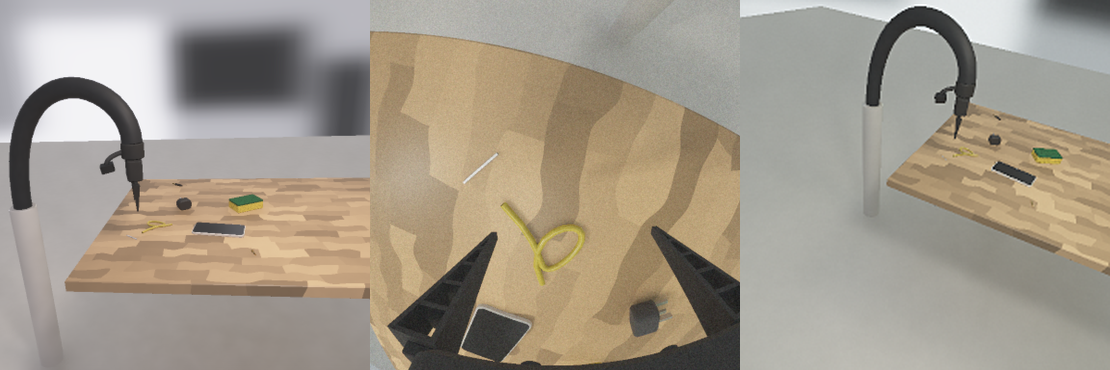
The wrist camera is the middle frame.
What is the up/down distance the TCP must travel in the tool frame to align with the driver bit at (481,167)?
(A) up by 2.4 cm (B) down by 2.4 cm
(A) up by 2.4 cm
whats the distance gripper tips -> the plug at (647,317)
(A) 58.2 cm (B) 17.4 cm (C) 31.8 cm
(B) 17.4 cm
quick check: the driver bit at (481,167) left or right of the tool tip
(A) right (B) left
(B) left
Operator here: in the gripper camera, should I jog up or down to aim at the phone at (494,332)?
(A) up (B) down
(B) down
what's the forward distance to the driver bit at (481,167) from the fingertips along the approach axis
(A) 3.1 cm (B) 6.5 cm
(B) 6.5 cm
How much approach distance remains between the fingertips and the phone at (494,332)?
(A) 5.6 cm (B) 2.9 cm
(A) 5.6 cm
